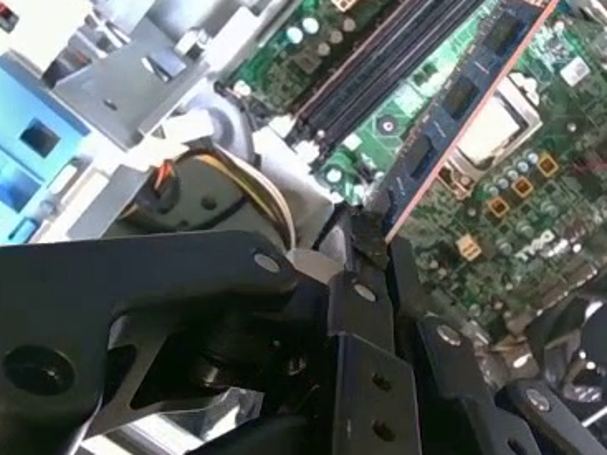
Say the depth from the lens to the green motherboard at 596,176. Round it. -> The camera is 0.39 meters from the green motherboard at 596,176.
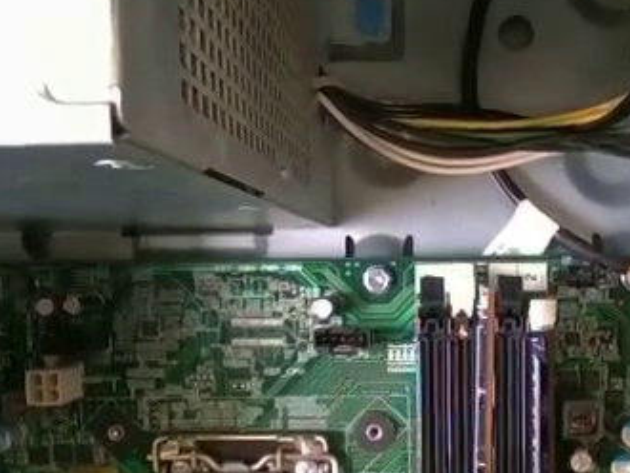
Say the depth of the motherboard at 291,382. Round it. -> The camera is 0.22 meters from the motherboard at 291,382.
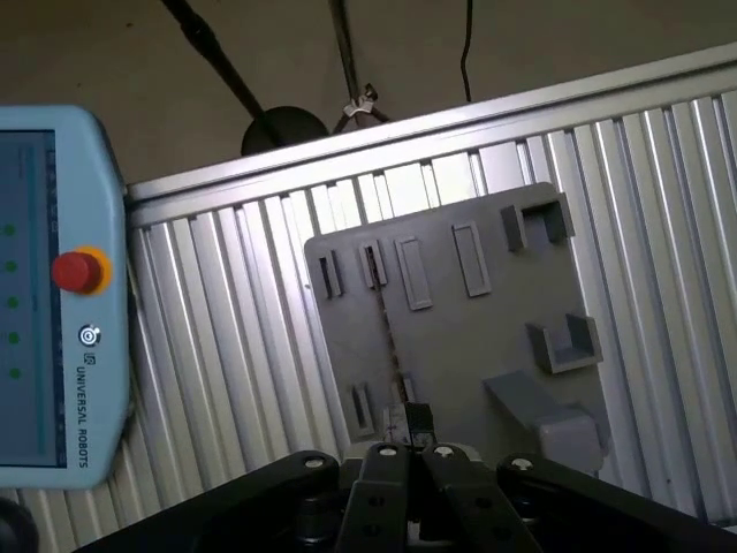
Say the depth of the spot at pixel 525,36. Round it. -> The camera is 1.14 meters from the spot at pixel 525,36.
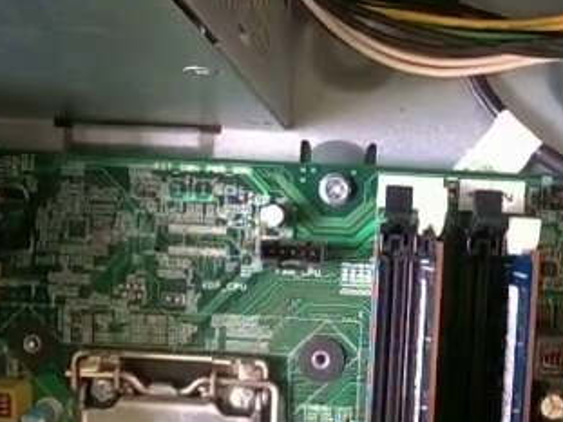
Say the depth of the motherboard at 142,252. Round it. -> The camera is 0.19 meters from the motherboard at 142,252.
